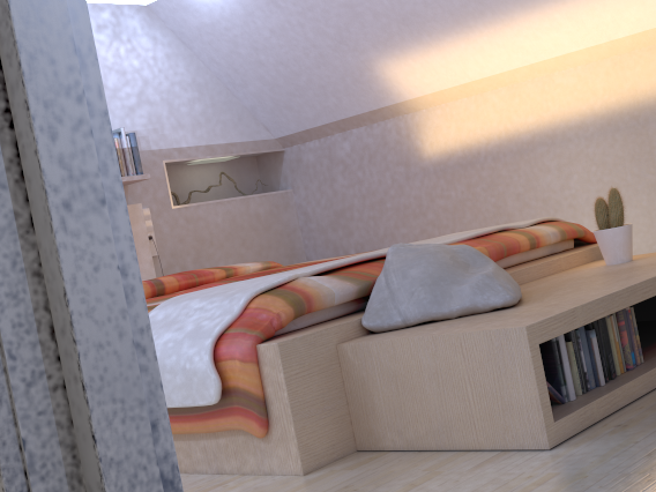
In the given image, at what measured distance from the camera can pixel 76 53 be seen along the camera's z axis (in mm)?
1145

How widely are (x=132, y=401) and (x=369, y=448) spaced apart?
1799mm

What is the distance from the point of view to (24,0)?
1109 millimetres

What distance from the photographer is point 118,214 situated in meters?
1.17

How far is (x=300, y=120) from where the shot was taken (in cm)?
674

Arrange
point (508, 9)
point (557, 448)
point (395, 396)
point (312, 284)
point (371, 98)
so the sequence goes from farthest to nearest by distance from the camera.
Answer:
point (371, 98), point (508, 9), point (312, 284), point (395, 396), point (557, 448)

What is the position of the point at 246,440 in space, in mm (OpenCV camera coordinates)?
(-222, 537, 2883)

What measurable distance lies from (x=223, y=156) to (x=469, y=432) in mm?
4322

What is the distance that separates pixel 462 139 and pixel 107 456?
5085mm

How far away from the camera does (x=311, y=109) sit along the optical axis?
660 cm

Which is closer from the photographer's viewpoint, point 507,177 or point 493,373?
point 493,373

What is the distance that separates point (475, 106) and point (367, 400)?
3405 mm

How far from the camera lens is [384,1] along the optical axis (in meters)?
5.59

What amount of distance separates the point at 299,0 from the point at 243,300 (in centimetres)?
329

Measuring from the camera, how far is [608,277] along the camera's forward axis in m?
3.19

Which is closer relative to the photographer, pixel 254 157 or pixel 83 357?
pixel 83 357

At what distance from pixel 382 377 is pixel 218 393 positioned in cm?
45

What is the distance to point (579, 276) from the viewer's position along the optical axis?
3435mm

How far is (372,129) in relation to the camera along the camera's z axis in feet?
21.3

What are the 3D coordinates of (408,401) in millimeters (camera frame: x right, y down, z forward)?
(215, 414, 2736)

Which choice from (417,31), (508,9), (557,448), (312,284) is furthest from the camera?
(417,31)

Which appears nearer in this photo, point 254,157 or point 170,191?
point 170,191

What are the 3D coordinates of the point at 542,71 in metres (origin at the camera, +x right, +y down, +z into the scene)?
(1.18, -0.97, 5.55)
